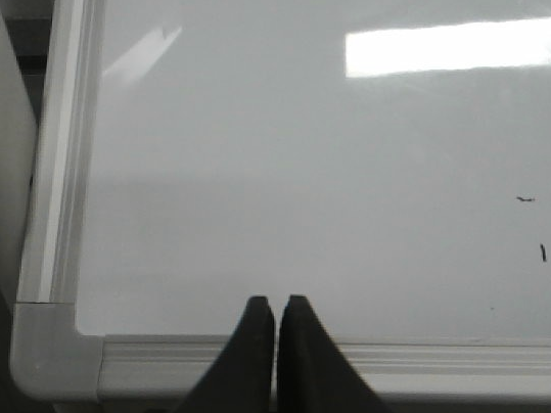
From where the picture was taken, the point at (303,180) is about 19.0 centimeters away.
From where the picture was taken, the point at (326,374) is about 8.2 centimeters away.
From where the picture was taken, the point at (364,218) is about 18.5 centimeters away.
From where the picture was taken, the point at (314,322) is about 10.0 centimeters away.
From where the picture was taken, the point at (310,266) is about 18.3 centimeters away.
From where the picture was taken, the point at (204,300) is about 18.5 centimeters away.
